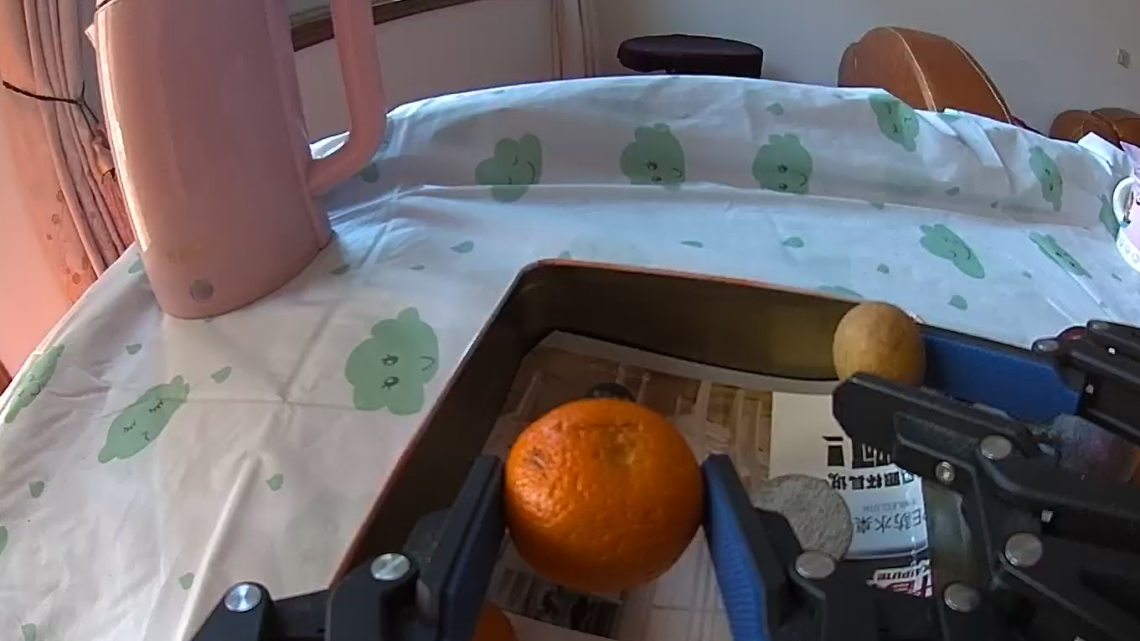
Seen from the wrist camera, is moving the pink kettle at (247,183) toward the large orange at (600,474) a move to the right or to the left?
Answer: right
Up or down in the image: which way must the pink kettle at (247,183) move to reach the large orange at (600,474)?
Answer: down
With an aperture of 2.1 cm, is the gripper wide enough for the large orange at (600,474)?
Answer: No.
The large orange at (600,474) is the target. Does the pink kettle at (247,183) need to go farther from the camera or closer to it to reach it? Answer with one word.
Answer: closer
